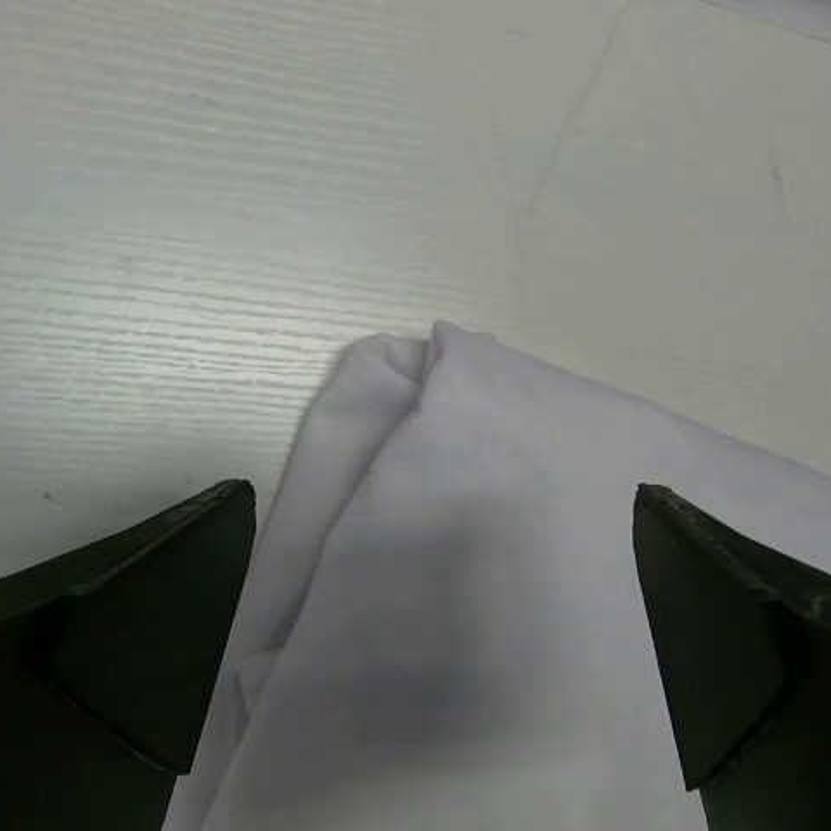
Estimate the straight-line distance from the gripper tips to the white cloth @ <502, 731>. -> 12.5cm, roughly.
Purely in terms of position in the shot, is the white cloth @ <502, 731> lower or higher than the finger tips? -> In the shot, the white cloth @ <502, 731> appears lower than the finger tips.
